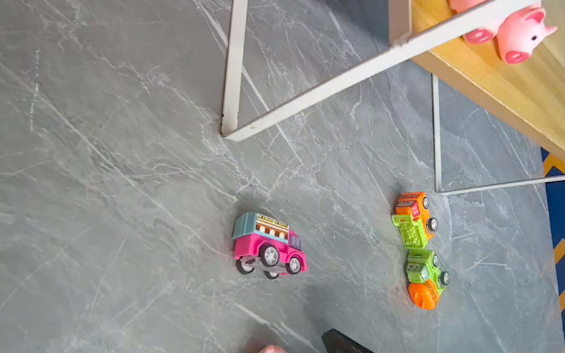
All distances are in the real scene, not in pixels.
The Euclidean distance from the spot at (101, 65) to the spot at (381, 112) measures 26 centimeters.
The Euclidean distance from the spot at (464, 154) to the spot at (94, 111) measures 44 centimeters.
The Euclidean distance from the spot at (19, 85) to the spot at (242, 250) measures 15 centimeters.
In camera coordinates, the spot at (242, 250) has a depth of 27 centimeters.
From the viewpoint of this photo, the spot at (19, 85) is 23 centimeters away.
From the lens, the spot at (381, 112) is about 42 centimeters away.
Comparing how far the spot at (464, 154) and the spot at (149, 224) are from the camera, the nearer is the spot at (149, 224).
